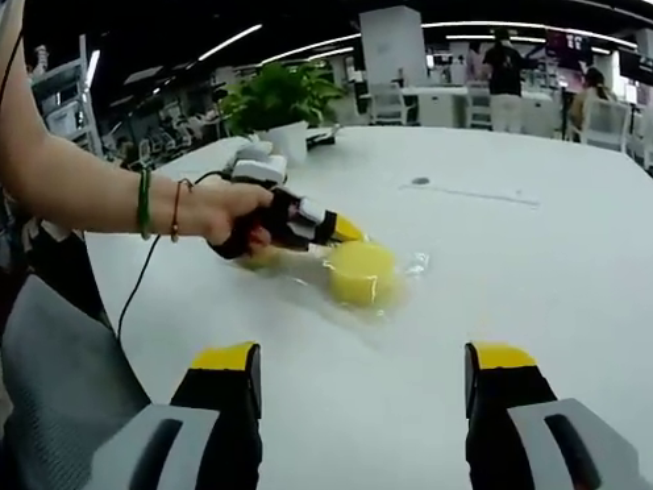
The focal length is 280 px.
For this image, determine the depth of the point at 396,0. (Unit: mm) 3765mm
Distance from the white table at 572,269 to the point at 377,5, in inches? 240.6in
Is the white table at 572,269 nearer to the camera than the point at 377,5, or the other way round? the white table at 572,269
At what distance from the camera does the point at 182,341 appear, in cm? 30.2cm
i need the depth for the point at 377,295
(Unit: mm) 308mm
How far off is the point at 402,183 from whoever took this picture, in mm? 571mm
